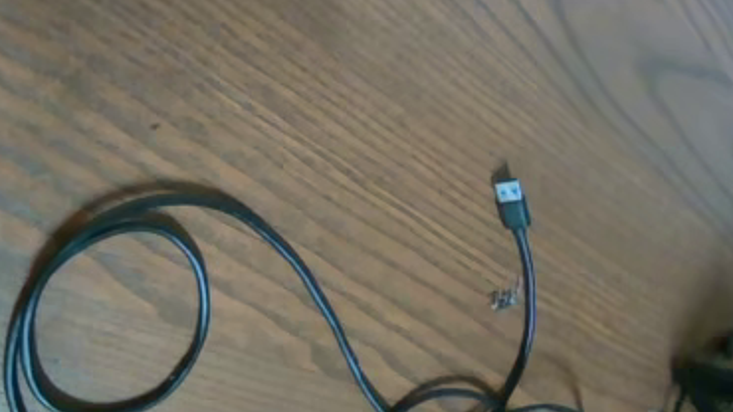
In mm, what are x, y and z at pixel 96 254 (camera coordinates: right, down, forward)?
(-104, 18, 236)

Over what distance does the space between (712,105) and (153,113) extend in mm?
405

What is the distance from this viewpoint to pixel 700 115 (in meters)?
0.478

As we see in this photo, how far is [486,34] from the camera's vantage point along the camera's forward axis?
34.7 cm

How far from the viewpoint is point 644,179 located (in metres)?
0.449

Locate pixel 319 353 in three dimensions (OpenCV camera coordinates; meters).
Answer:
(-0.023, 0.071, 0.305)

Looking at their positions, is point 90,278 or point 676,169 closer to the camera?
point 90,278

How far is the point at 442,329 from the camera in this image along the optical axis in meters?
0.353

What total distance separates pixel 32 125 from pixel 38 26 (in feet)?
0.113

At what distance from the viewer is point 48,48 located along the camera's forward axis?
22.0 centimetres

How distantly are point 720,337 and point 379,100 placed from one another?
38.8 cm

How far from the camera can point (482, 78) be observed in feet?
1.145

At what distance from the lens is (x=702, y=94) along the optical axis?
18.76 inches

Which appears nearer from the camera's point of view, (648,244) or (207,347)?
(207,347)

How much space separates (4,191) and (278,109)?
0.378ft

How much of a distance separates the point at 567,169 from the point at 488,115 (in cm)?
7.4

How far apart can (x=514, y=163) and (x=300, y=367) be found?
16.6 centimetres

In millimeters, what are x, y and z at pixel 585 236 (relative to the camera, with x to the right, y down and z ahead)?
(134, 20, 418)

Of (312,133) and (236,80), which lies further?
(312,133)

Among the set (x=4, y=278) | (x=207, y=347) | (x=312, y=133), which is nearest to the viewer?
(x=4, y=278)

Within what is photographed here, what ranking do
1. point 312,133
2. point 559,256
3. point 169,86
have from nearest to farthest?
1. point 169,86
2. point 312,133
3. point 559,256

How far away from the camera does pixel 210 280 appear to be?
0.875 ft

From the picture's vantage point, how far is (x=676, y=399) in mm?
512
